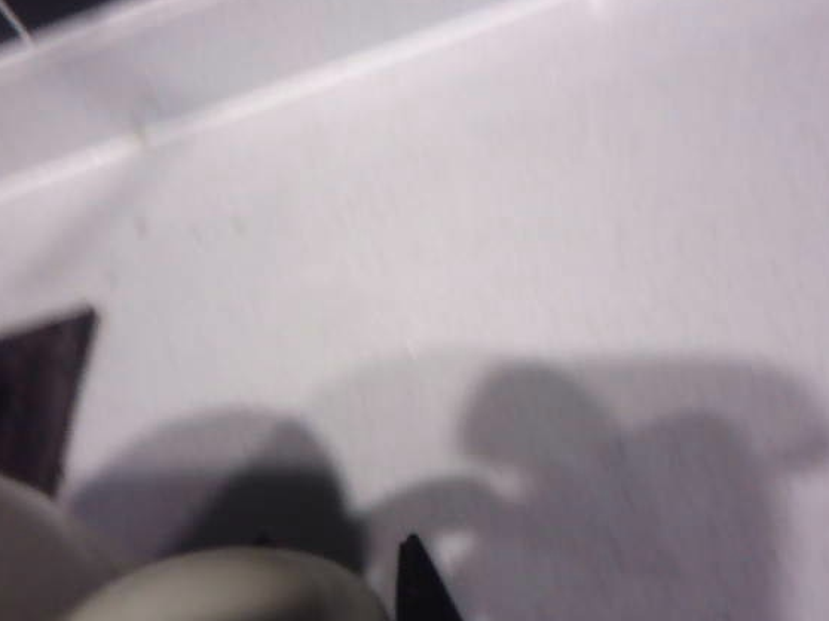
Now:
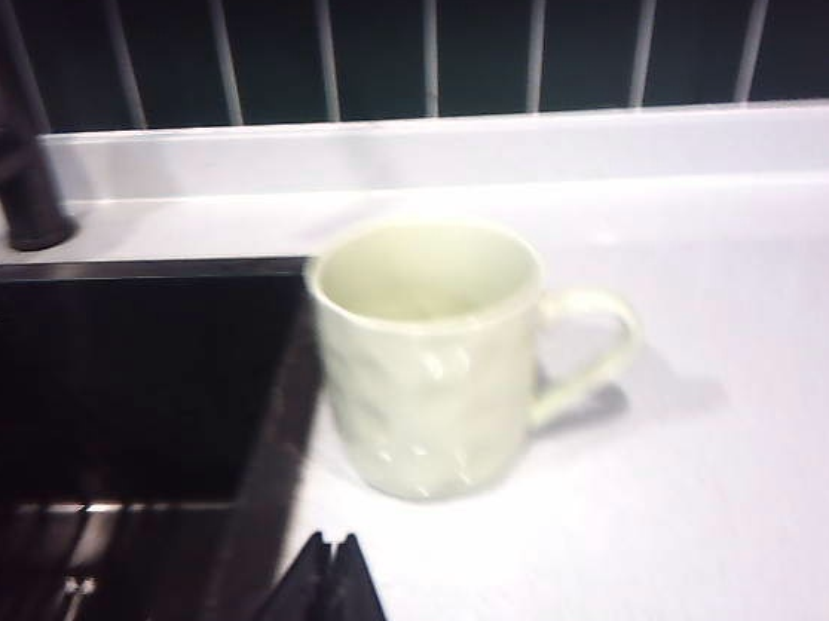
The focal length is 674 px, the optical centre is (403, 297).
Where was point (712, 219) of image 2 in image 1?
[754, 15]
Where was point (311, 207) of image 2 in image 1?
[54, 193]
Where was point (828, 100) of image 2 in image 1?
out of view
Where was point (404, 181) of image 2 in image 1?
[193, 97]
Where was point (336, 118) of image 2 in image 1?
[24, 23]
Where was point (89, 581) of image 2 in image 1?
out of view
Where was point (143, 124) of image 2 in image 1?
out of view
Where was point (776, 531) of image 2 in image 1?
out of view
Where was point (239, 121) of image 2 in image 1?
out of view
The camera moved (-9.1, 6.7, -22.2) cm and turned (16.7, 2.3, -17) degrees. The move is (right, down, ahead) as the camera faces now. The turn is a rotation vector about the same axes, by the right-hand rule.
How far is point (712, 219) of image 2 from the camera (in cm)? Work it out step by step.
Match in image 1: (754, 15)
Lens distortion: small
Without the rotation = (754, 15) rotated by (-16.7, -2.3, 17) degrees = (738, 327)
Parallax in y = 327 - 219 = 108 px
Pixels from centre = 327 - 297 = 30 px
Depth = (focal length * move down - pixels from centre * move ahead) / parallax = (674 * 6.7 - 30 * (-22.2)) / 108 = (4515.8 - (-666)) / 108 = 5181.8 / 108 = 48.0 cm
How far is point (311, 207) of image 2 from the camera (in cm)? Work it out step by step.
Match in image 1: (54, 193)
Lens distortion: small
Without the rotation = (54, 193) rotated by (-16.7, -2.3, 17) degrees = (45, 286)
Parallax in x = 45 - 311 = -266 px
Pixels from centre = 45 - 403 = -358 px
Depth = (focal length * move right - pixels from centre * move ahead) / parallax = (674 * (-9.1) - (-358) * (-22.2)) / (-266) = (-6133.4 - 7947.6) / (-266) = -14081 / (-266) = 52.9 cm
